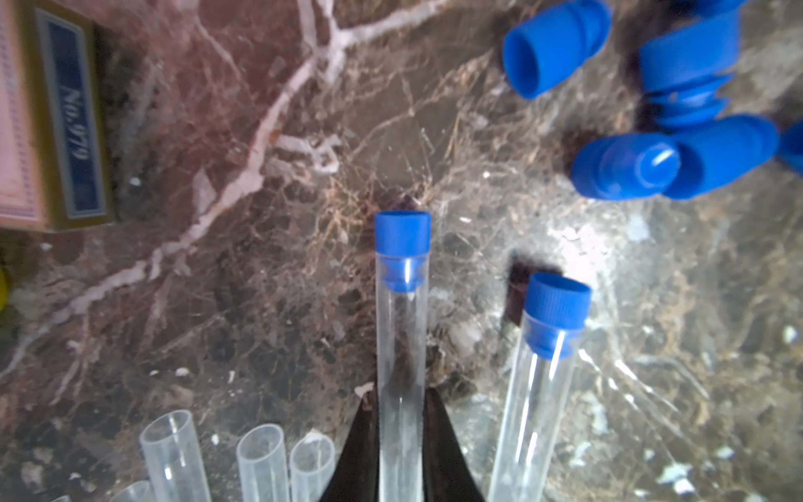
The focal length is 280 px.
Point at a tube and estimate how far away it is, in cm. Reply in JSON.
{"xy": [558, 297], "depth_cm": 7.3}
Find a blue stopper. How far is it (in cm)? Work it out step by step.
Pixel: (720, 149)
Edges: (706, 124), (727, 184)
Span in the image = √((727 − 706)² + (184 − 124)²) = 64 px
Real span ≈ 1.4 cm
Distance from the camera = focal length × real span ÷ span in the image = 280 × 1.4 ÷ 64 = 6.1 cm
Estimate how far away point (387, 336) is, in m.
0.088
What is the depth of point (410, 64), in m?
0.079
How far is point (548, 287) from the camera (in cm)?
7.4
